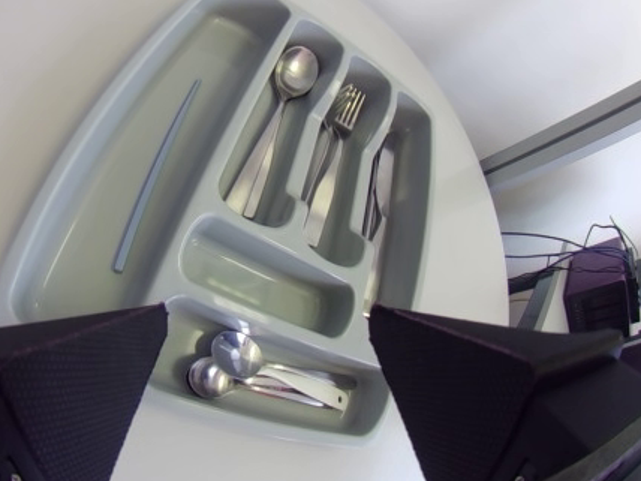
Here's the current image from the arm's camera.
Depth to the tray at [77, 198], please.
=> 17.7 cm
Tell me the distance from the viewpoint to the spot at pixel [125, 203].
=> 20.3 cm
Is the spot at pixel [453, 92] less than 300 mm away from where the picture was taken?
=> no
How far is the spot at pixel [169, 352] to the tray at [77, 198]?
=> 11.8 cm
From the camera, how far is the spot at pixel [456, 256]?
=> 42.4 cm
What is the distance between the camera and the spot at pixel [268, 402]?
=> 22.5 cm
